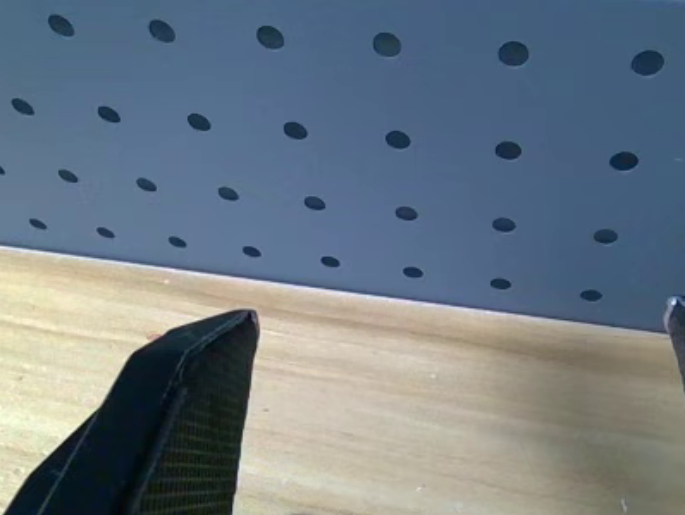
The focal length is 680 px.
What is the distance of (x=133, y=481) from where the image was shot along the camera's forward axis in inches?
2.46

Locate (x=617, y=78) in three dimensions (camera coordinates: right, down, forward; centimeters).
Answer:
(5.7, -3.7, 13.7)

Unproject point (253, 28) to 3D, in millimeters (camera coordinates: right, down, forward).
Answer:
(-19, -50, 153)

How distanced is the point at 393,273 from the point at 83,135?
3.93 inches

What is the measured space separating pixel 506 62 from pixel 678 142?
0.043 metres

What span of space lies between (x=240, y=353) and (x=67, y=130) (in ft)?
0.440

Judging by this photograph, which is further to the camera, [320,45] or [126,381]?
[320,45]

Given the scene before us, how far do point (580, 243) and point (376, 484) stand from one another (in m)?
0.087

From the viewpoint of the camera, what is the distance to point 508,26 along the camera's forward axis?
13.5cm

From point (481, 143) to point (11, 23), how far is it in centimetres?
11.6

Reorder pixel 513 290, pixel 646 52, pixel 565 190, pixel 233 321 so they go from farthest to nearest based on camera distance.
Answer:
1. pixel 513 290
2. pixel 565 190
3. pixel 646 52
4. pixel 233 321

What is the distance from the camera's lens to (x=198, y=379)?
0.248 ft

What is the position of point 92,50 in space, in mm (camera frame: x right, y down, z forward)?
(-60, -50, 171)

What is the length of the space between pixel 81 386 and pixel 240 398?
0.417ft

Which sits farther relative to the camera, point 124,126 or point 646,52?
point 124,126

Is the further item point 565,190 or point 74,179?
point 74,179

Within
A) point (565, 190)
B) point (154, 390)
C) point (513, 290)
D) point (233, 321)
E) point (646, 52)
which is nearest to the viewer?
point (154, 390)

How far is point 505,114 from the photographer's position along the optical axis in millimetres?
154

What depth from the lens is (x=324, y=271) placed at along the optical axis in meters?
0.223

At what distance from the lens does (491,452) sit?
0.574 feet

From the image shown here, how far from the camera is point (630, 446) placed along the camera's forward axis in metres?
0.168

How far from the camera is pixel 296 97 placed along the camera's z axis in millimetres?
167

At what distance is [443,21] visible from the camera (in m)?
0.138
